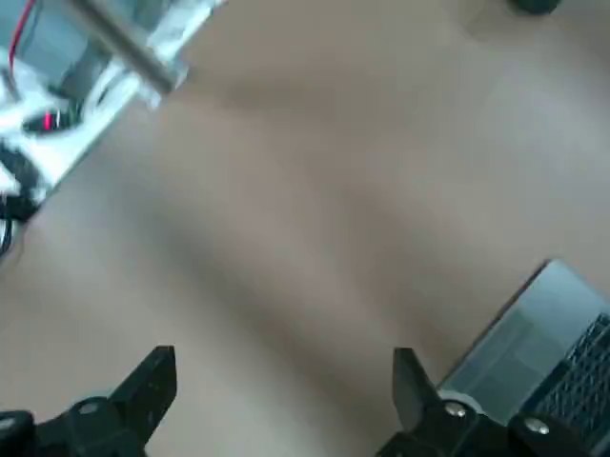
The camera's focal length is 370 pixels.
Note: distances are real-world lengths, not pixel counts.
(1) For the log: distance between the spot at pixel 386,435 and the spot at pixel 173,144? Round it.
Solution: 20 inches
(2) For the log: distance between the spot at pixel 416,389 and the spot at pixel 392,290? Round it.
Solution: 16 inches
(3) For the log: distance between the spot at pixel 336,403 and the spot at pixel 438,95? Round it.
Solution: 18 inches
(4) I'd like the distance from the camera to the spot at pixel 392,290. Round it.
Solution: 20 inches
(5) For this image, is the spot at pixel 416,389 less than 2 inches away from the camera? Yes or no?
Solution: no
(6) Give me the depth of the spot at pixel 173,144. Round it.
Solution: 21 inches
